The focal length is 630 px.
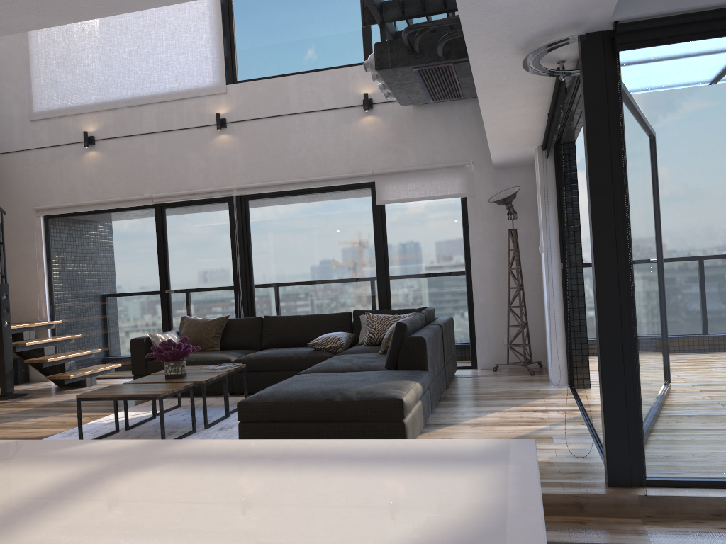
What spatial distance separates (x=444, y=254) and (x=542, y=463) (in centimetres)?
361

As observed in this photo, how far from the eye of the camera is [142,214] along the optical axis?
747cm

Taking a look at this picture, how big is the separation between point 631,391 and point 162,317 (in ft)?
19.1

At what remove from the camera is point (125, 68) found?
7.40m

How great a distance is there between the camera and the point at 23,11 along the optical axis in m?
2.63

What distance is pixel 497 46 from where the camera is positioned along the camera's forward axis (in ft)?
9.58

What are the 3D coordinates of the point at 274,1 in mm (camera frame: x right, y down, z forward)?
(-994, -3138, 7025)

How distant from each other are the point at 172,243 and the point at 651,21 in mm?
5900

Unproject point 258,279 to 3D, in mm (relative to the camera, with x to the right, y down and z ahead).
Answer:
(-1190, -25, 7152)

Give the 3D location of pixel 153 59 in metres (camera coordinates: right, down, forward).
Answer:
(-2.44, -2.58, 7.31)

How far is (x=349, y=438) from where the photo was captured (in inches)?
138

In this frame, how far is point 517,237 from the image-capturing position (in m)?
6.17

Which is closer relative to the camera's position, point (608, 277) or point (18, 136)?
point (608, 277)

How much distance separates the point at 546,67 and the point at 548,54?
0.65 feet

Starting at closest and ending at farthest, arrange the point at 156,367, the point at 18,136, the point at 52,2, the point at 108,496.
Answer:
the point at 108,496 < the point at 52,2 < the point at 156,367 < the point at 18,136

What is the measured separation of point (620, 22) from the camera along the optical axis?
8.93 feet

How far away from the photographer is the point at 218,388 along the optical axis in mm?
5866

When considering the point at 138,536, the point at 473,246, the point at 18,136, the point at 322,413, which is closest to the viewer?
the point at 138,536

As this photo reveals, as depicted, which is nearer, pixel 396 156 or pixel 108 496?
pixel 108 496

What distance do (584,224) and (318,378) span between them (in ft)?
133

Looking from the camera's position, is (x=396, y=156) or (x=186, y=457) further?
(x=396, y=156)

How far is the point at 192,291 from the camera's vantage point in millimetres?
7351

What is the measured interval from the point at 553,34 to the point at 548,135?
2.01m
